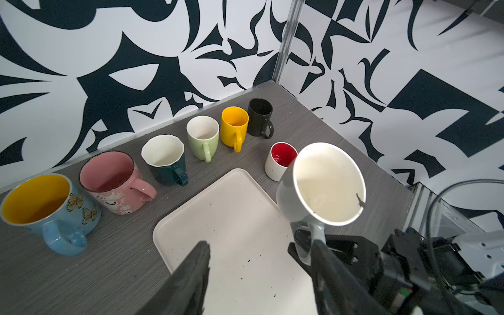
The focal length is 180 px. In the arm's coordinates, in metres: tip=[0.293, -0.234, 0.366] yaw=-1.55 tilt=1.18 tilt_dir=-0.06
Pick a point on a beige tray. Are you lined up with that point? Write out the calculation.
Beige tray: at (258, 281)
Going straight down, the gripper lands at: (226, 295)
Error right in the image ≈ 0.067 m
Error up in the image ≈ 0.023 m
Image right, in the arm's axes = (cos(yaw), sin(yaw)) = (cos(-1.55), sin(-1.55)) = (0.021, -1.000)
Image up, in the arm's axes = (-sin(yaw), cos(yaw)) = (1.000, 0.021)
Move = error right · image right + error up · image up = 0.067 · (0.021, -1.000) + 0.023 · (1.000, 0.021) = (0.024, -0.067) m
Goal = tip + move = (0.293, -0.234) + (0.024, -0.067) = (0.317, -0.301) m
Length of the move = √(0.024² + (-0.067)²) = 0.071 m
Lined up (within 0.02 m)? 0.071 ≥ 0.02, so no
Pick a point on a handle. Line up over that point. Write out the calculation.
Handle: at (65, 240)
Going straight down, the gripper lands at: (226, 295)
Error right in the image ≈ -0.270 m
Error up in the image ≈ 0.065 m
Image right, in the arm's axes = (cos(yaw), sin(yaw)) = (cos(-1.55), sin(-1.55)) = (0.021, -1.000)
Image up, in the arm's axes = (-sin(yaw), cos(yaw)) = (1.000, 0.021)
Move = error right · image right + error up · image up = -0.270 · (0.021, -1.000) + 0.065 · (1.000, 0.021) = (0.059, 0.271) m
Goal = tip + move = (0.293, -0.234) + (0.059, 0.271) = (0.352, 0.037) m
Length of the move = √(0.059² + 0.271²) = 0.277 m
Lined up before moving (within 0.02 m)? 0.277 ≥ 0.02, so no
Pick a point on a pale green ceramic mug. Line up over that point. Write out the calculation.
Pale green ceramic mug: at (202, 126)
Going straight down, the gripper lands at: (226, 295)
Error right in the image ≈ -0.106 m
Error up in the image ≈ 0.347 m
Image right, in the arm's axes = (cos(yaw), sin(yaw)) = (cos(-1.55), sin(-1.55)) = (0.021, -1.000)
Image up, in the arm's axes = (-sin(yaw), cos(yaw)) = (1.000, 0.021)
Move = error right · image right + error up · image up = -0.106 · (0.021, -1.000) + 0.347 · (1.000, 0.021) = (0.345, 0.113) m
Goal = tip + move = (0.293, -0.234) + (0.345, 0.113) = (0.638, -0.121) m
Length of the move = √(0.345² + 0.113²) = 0.363 m
Lined up before moving (within 0.02 m)? 0.363 ≥ 0.02, so no
